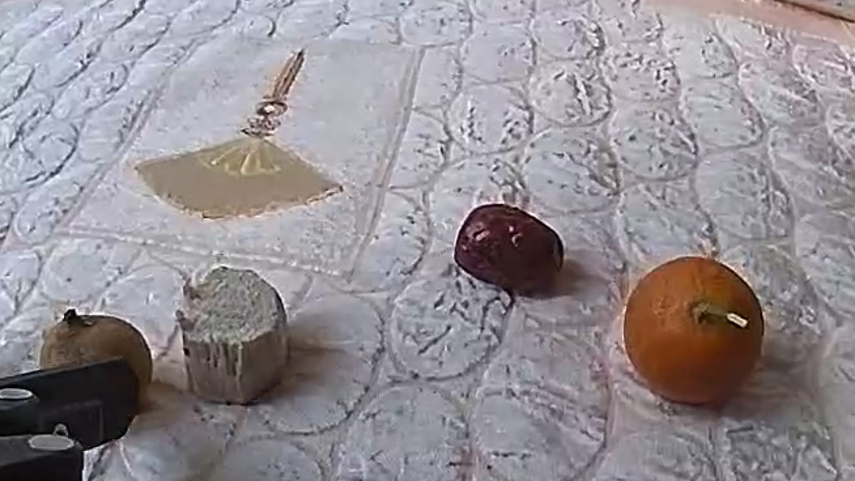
To swap the places of the orange @ (693, 318) and the red date, which way in the image must the red date move, left or right?
(1) right
(2) left
(1)
In a mirrored, selfie-style preview of this shot, which way from the red date is the orange @ (693, 318): right or left?
(1) left
(2) right
(1)
